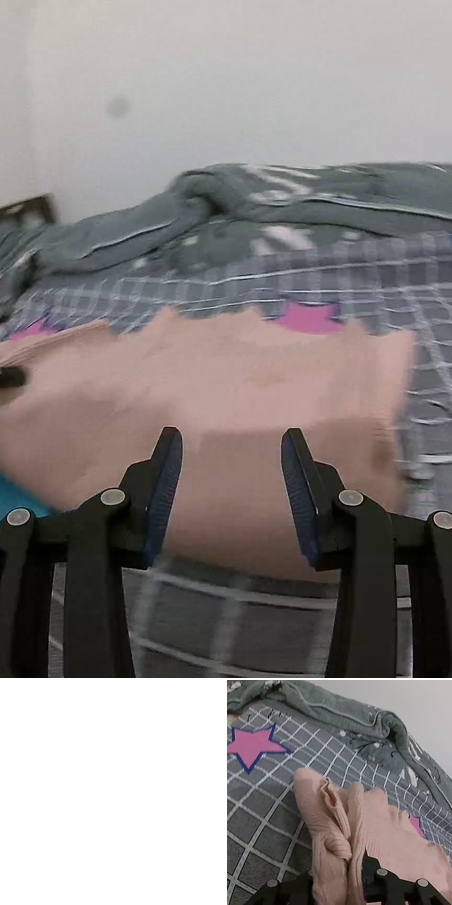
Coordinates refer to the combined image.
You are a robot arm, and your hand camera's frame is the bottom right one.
**Question:** Which is farther out, pixel (282, 774) or the checked bedspread at (239, 813)? Answer in a sentence.
**Answer:** Of the pair pixel (282, 774) and the checked bedspread at (239, 813), the one farther out is pixel (282, 774).

**Question:** In this photo, does pixel (361, 866) lie less than 0.05 m from the point the shot was taken from?
**Answer:** No.

**Question:** Identify whichever of pixel (279, 721) and pixel (426, 741) lies farther from the camera. Answer in a sentence.
**Answer:** Given pixel (279, 721) and pixel (426, 741), the farther one from the lens is pixel (426, 741).

